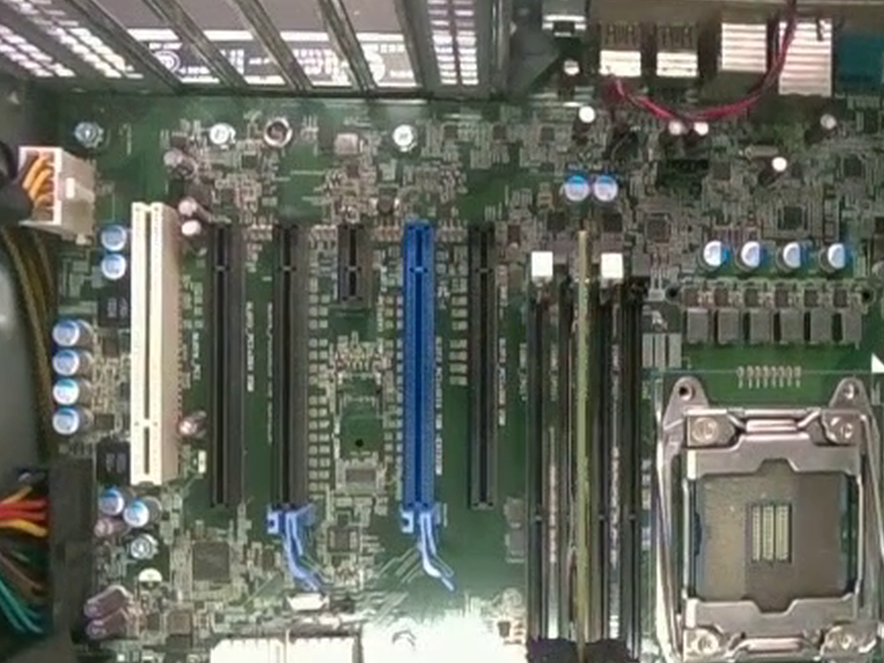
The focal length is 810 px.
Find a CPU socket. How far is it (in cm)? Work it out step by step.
Pixel: (772, 539)
Edges: (768, 409), (778, 660)
Size in pixels = √((778 - 768)² + (660 - 409)²) = 251 px
Real size ≈ 8.3 cm
Distance from the camera = focal length · real size / size in pixels = 810 · 8.3 / 251 = 26.8 cm
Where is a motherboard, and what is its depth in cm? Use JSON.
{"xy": [445, 385], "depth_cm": 26.4}
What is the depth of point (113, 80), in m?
0.248
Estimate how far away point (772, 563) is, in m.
0.268
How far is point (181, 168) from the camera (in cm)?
25.6
